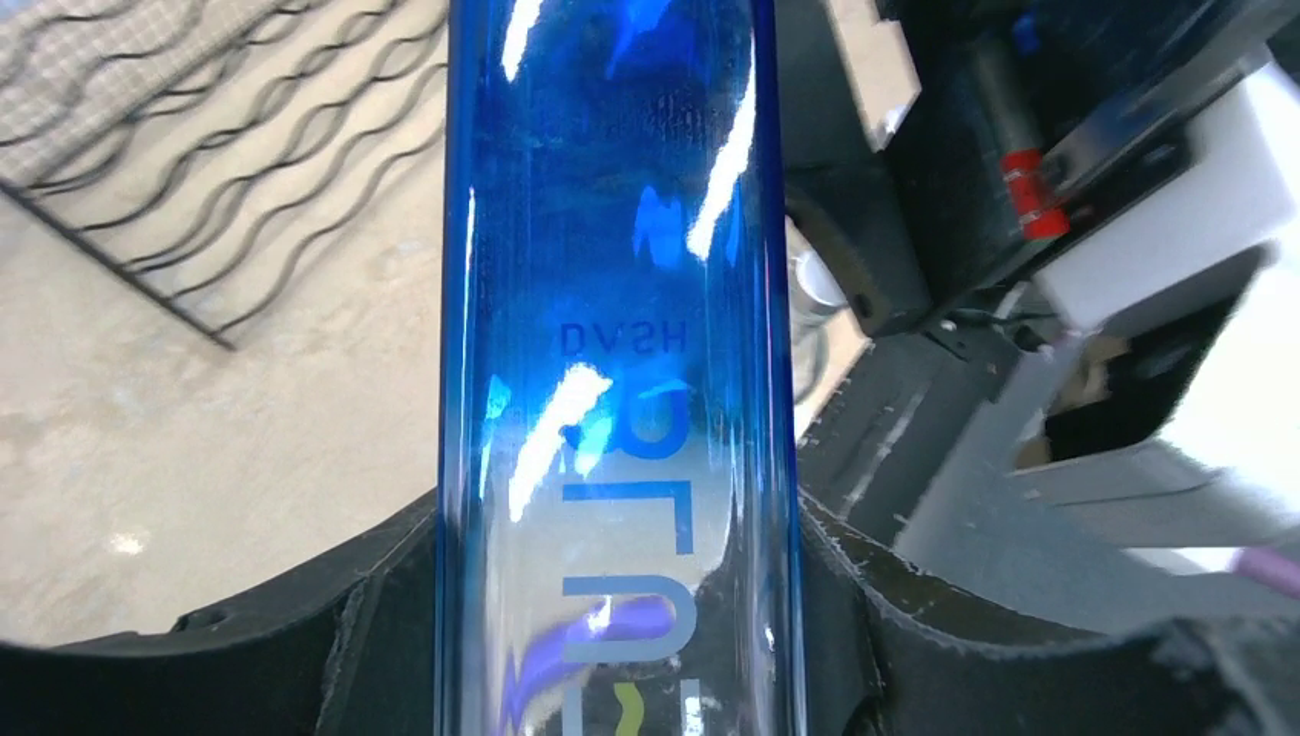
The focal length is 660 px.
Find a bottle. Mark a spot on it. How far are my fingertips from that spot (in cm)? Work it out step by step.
Where the fingertips would meet: at (624, 482), depth ≈ 14.8 cm
Bottle: at (620, 528), depth ≈ 10.3 cm
Ahead = object depth − fingertip depth = 10.3 − 14.8 = -4.5 cm
Right of the fingertips ≈ 0.2 cm
Down from the fingertips ≈ 0.0 cm
Total distance = √(ahead² + right² + down²) = √((-4.5)² + 0.2² + 0.0²) = 4.5 cm
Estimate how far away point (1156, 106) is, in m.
0.110
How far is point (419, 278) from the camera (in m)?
0.526
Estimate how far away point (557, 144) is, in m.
0.112
